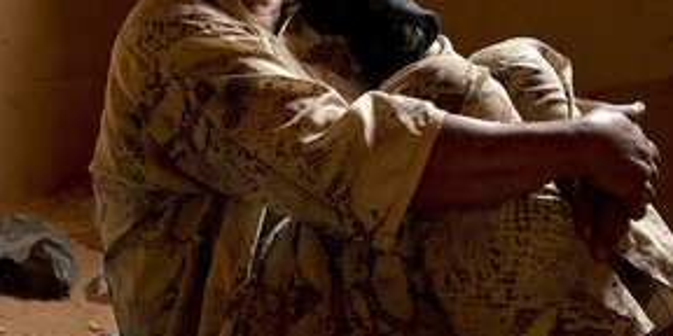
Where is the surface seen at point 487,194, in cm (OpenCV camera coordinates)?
(22, 4, 196)

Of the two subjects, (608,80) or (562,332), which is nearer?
(562,332)

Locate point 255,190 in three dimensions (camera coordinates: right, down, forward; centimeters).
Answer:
(-13, 3, 204)

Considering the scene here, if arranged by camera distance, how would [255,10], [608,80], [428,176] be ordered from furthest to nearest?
[608,80]
[255,10]
[428,176]

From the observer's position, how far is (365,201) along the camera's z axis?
193 cm

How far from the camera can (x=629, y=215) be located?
2032 millimetres

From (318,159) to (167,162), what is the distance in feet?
1.23

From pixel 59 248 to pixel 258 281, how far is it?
210 cm

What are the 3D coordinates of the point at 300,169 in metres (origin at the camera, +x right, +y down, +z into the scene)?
(-0.05, 0.00, 1.95)

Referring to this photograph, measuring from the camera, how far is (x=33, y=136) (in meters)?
4.91

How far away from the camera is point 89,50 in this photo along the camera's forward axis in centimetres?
512

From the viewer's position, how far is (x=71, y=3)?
198 inches

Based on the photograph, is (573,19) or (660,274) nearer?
(660,274)

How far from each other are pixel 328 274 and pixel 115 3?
10.8 ft

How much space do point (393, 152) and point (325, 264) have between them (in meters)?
0.31

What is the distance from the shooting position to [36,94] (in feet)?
16.1

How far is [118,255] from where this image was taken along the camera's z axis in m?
2.33

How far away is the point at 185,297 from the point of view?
7.35 feet

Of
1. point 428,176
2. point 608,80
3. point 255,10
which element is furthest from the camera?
point 608,80

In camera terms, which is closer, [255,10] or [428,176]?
[428,176]

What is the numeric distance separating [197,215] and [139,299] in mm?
190

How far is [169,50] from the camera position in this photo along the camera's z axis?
6.86 feet

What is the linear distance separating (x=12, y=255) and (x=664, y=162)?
82.9 inches
